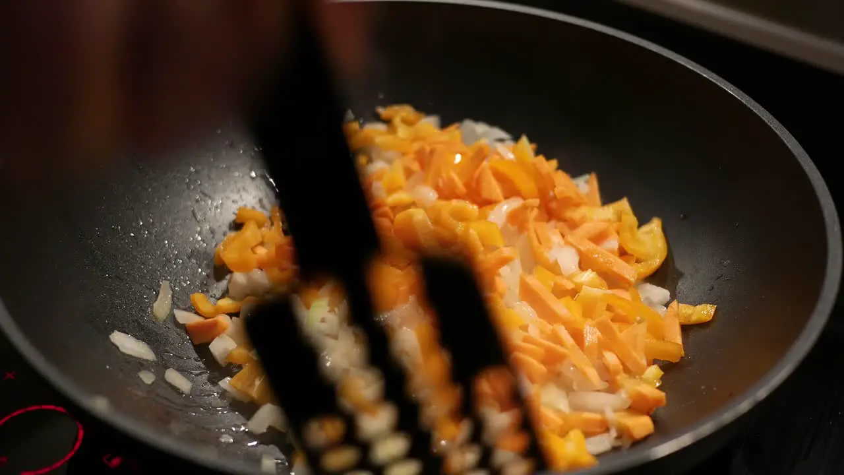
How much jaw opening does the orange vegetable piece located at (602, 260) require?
0.8 cm
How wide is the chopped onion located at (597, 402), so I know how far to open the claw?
0.6 cm
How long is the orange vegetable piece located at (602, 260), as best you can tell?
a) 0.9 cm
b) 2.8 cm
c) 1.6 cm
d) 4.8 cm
b)
